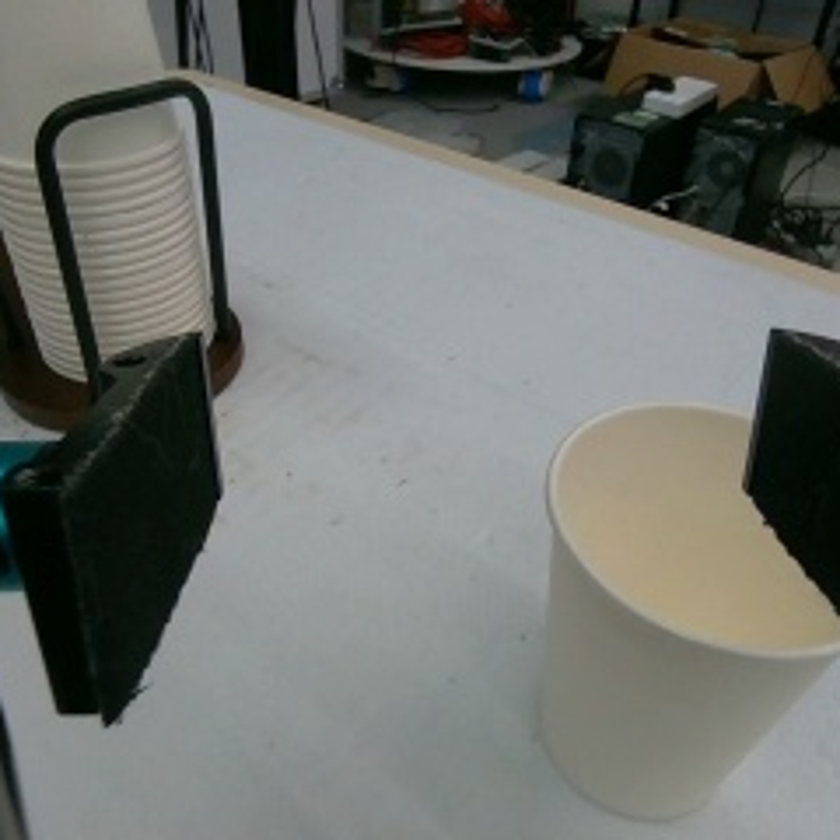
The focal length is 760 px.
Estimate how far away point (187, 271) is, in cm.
31.5
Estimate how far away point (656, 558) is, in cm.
21.1
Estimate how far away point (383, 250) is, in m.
0.45
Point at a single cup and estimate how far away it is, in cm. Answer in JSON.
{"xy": [663, 670], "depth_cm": 15.0}
